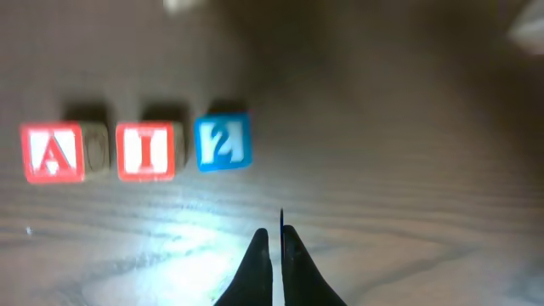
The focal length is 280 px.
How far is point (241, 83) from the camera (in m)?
0.18
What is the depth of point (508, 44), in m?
0.20
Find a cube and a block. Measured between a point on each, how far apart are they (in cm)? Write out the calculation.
Cube: pixel (150, 140), depth ≈ 15.1 cm
Block: pixel (222, 130), depth ≈ 15.3 cm
Difference across the image ≈ 4.0 cm
Depth difference = 15.3 − 15.1 = 0.2 cm
Distance = √(difference across the image² + depth difference²) = √(4.0² + 0.2²) = 4.0 cm
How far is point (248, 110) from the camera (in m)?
0.18
